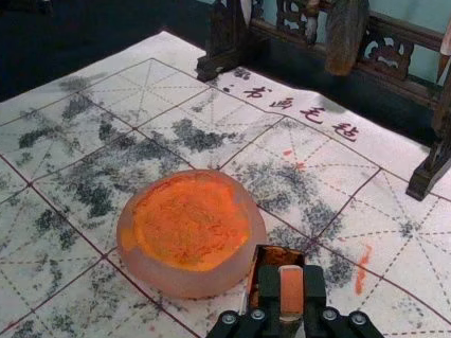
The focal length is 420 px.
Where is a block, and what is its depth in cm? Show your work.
Location: (291, 290)
Edges: (291, 265), (291, 321)
Size in pixels = 321 - 265 = 56 px
Actual size: about 1.9 cm
Depth = focal length * actual size / size in pixels = 420 * 1.9 / 56 = 14.2 cm
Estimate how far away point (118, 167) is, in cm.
32.8
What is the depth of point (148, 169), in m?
0.33
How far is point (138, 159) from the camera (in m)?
0.34
